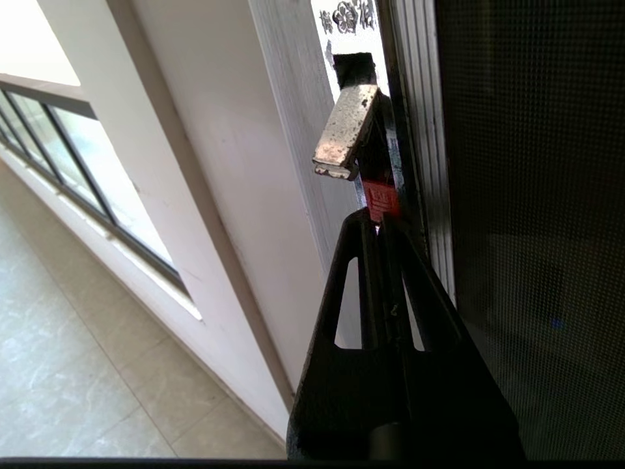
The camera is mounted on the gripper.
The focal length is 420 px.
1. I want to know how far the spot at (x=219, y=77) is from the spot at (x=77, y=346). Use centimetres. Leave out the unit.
222
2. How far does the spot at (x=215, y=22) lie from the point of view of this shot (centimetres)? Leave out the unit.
56
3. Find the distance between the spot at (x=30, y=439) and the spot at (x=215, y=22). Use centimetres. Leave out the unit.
212
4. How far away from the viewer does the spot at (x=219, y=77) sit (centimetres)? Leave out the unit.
62
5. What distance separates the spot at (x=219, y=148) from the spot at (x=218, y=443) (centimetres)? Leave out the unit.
133
